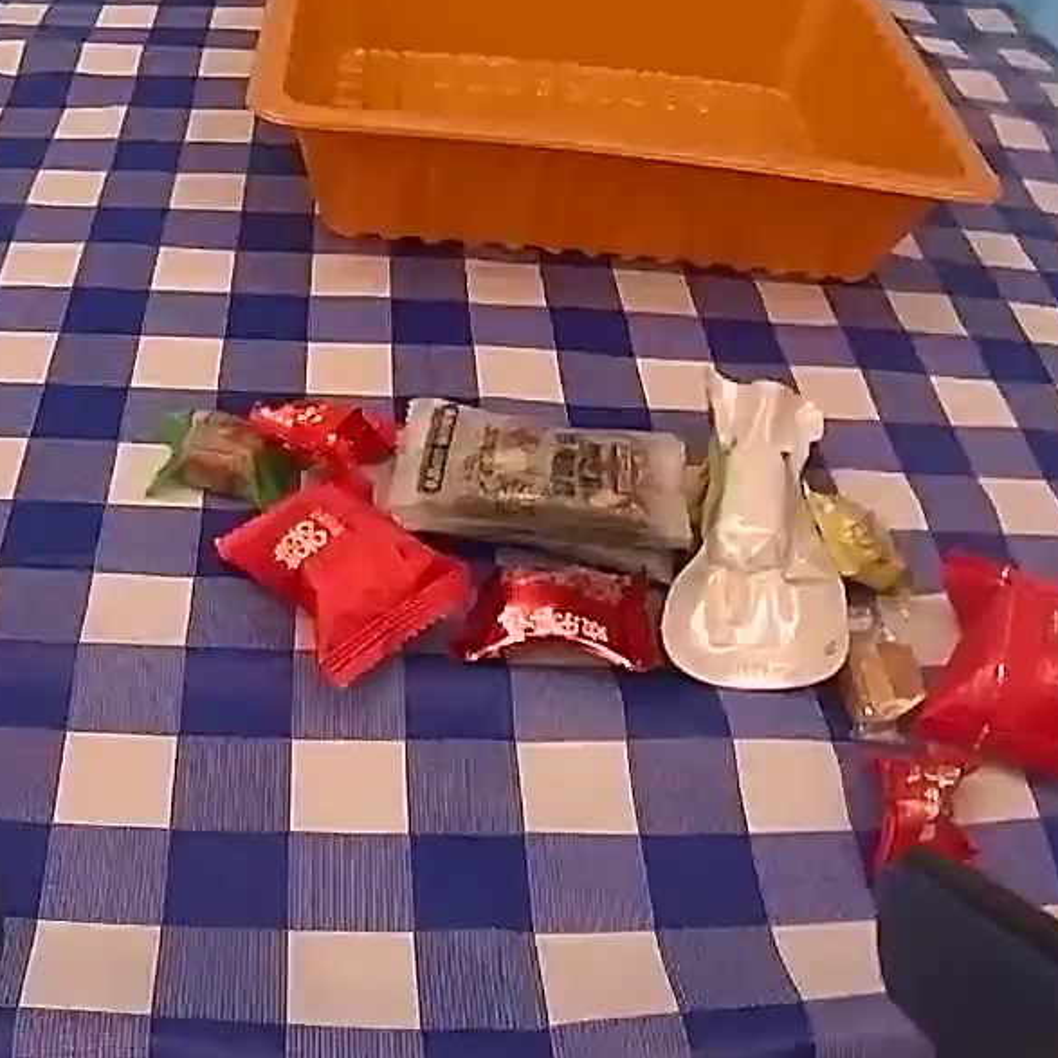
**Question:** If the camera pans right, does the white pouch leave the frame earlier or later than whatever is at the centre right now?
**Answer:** later

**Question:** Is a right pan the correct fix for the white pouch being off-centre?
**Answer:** yes

